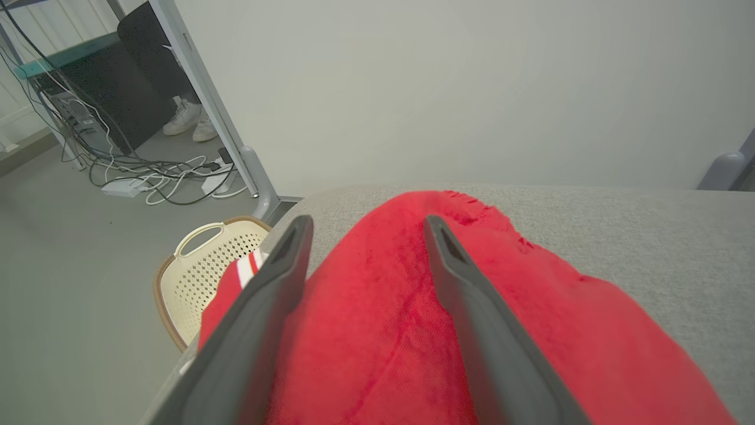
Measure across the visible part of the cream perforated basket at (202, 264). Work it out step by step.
Physical size ≈ 24.9 cm
Edge pixels: (162, 322), (236, 217)
Size in pixels = √((236 − 162)² + (322 − 217)²) = 128 px
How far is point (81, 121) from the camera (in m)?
1.273
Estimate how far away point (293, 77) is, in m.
0.559
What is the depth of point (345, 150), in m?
0.642
